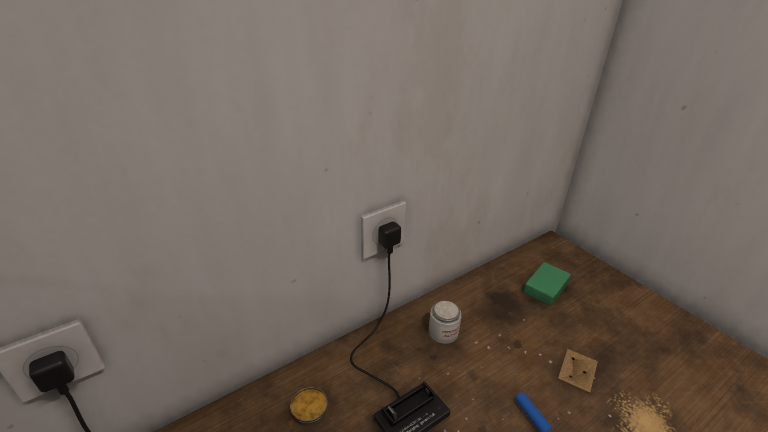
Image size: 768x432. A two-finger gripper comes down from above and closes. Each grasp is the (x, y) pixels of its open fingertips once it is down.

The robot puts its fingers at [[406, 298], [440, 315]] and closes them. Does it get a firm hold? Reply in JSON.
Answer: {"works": false, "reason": "finger_hits_object"}

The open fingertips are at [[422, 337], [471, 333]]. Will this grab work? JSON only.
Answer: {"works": false, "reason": "slips"}

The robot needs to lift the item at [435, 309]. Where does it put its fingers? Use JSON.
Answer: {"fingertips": [[423, 320], [465, 327]]}

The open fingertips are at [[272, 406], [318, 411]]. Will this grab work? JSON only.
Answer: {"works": false, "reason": "finger_hits_object"}

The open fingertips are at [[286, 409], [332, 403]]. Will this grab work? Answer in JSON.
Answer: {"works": true}

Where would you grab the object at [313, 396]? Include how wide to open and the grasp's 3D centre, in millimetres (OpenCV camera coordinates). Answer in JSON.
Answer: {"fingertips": [[284, 413], [334, 402]], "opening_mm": 77, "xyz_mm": [-113, 293, 673]}

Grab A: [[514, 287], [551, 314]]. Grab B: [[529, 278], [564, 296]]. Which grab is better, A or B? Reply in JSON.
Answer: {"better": "B", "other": "slips"}

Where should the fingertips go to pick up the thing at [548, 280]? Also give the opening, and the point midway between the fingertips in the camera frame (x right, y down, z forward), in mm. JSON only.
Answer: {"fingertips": [[526, 278], [567, 296]], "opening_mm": 85, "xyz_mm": [329, 145, 896]}

